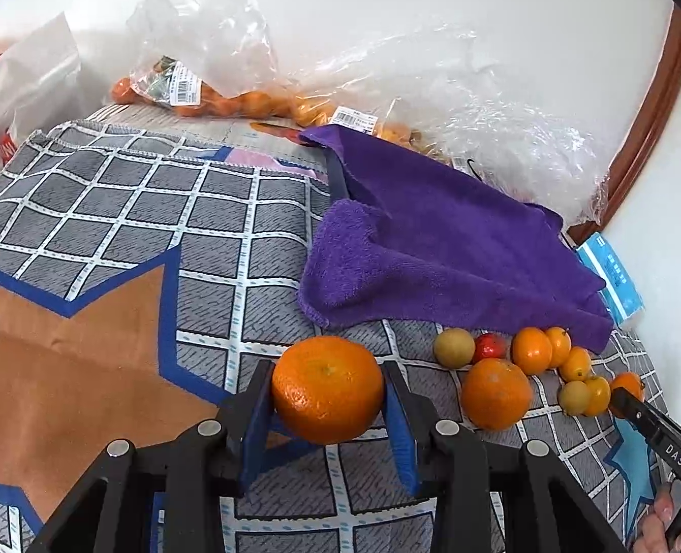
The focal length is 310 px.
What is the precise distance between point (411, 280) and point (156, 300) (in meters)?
0.128

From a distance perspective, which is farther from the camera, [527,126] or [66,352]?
[527,126]

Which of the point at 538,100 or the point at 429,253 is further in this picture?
the point at 538,100

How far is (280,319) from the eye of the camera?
0.146 meters

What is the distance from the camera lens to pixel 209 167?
22.3 centimetres

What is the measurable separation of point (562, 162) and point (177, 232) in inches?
18.18

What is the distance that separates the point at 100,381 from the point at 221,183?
6.48 inches

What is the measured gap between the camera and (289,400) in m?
0.093

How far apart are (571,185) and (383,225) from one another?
1.647 feet

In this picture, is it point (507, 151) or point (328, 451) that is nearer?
point (328, 451)

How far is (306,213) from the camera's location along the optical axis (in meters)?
0.218

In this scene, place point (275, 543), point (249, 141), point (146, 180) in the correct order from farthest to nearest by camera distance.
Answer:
1. point (249, 141)
2. point (146, 180)
3. point (275, 543)

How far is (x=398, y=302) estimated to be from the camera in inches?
6.69

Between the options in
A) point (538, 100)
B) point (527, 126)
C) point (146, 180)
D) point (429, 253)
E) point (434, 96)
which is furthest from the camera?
point (538, 100)

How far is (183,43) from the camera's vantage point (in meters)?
0.193

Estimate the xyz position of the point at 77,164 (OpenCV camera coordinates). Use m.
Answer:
(-0.203, -0.091, 0.167)

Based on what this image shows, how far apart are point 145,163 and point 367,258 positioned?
0.633 feet

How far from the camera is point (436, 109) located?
1.256ft

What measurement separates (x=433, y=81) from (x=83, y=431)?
497 millimetres

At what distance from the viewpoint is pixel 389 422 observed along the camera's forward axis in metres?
0.093

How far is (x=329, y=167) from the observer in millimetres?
268

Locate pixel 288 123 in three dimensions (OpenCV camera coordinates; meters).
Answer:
(-0.065, -0.199, 0.366)

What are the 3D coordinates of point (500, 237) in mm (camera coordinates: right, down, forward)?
(186, -46, 327)
